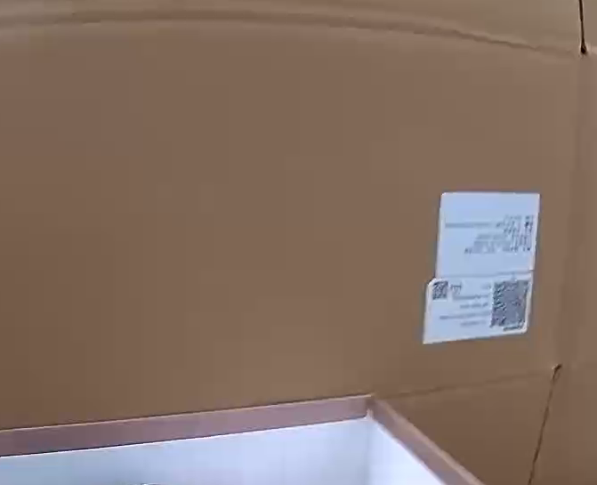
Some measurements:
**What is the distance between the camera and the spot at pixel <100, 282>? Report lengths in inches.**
Approx. 12.4 in.

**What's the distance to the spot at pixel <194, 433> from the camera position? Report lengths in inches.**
Approx. 13.4 in.

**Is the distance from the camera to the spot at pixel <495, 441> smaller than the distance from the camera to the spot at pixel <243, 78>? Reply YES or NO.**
NO.

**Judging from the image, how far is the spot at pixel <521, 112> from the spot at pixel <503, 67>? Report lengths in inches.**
Approx. 1.2 in.

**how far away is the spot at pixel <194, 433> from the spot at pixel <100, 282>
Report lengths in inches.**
Approx. 3.7 in.

